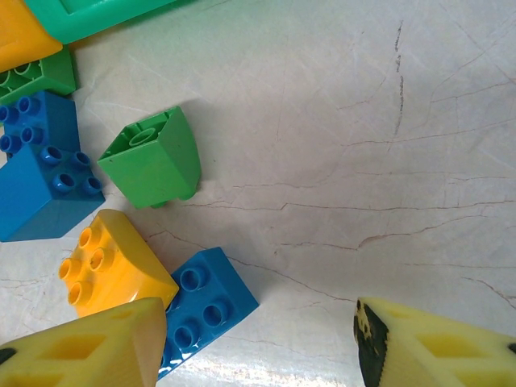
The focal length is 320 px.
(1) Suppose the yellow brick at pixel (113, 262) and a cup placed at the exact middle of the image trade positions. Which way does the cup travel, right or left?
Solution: left
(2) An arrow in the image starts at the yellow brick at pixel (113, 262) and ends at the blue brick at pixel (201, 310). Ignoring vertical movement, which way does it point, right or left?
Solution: right
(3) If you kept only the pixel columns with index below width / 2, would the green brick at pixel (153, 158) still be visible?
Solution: yes
